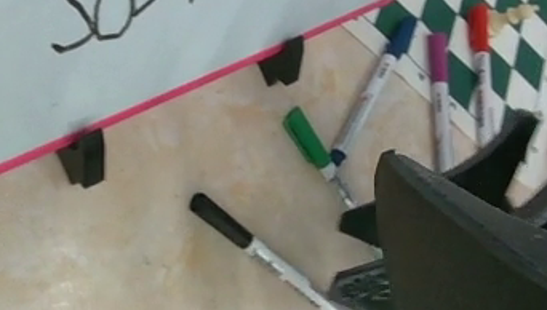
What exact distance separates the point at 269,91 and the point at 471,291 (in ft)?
1.140

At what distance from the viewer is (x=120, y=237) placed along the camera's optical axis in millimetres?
362

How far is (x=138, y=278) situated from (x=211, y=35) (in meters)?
0.134

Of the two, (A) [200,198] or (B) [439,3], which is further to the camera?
(B) [439,3]

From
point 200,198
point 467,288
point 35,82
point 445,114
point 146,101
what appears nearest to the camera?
point 467,288

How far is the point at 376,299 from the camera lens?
1.079ft

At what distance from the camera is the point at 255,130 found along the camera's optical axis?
43.1 cm

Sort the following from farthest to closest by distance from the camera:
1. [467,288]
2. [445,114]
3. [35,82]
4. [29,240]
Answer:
[445,114], [29,240], [35,82], [467,288]

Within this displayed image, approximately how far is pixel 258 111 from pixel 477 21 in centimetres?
24.1

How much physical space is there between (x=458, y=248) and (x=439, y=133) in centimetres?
43.7

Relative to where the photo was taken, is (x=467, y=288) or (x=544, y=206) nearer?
(x=467, y=288)

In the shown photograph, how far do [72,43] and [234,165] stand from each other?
0.147m

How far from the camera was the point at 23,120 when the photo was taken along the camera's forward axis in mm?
299

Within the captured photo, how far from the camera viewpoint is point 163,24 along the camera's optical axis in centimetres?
33.4

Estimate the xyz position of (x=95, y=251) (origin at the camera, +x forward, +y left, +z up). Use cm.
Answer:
(35.2, 9.2, -5.0)

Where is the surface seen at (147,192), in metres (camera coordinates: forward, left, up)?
(0.377, 0.069, -0.020)

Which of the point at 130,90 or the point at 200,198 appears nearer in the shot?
the point at 130,90

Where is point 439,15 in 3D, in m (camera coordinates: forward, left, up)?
(0.568, -0.129, 0.113)

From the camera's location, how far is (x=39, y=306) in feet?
1.079

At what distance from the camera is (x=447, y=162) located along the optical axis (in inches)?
20.91

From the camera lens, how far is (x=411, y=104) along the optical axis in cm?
52.8

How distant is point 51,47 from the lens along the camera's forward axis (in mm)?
288
